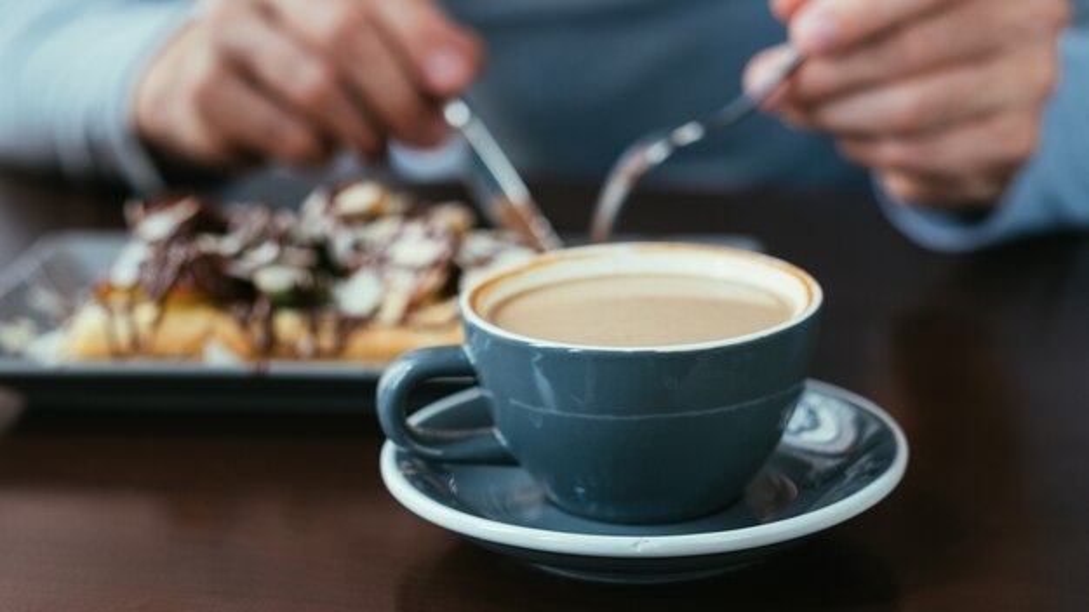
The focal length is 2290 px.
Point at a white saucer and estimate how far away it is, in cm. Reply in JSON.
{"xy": [741, 532], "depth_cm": 60.9}
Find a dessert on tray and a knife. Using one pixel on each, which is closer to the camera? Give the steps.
Dessert on tray: pixel (287, 279), depth ≈ 82.3 cm
Knife: pixel (500, 181), depth ≈ 102.7 cm
Depths: 82.3 < 102.7
Closer: dessert on tray
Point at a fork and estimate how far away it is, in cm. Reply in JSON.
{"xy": [675, 141], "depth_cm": 99.8}
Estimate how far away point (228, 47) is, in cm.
104.9
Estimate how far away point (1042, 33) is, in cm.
93.8
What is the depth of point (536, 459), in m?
0.652
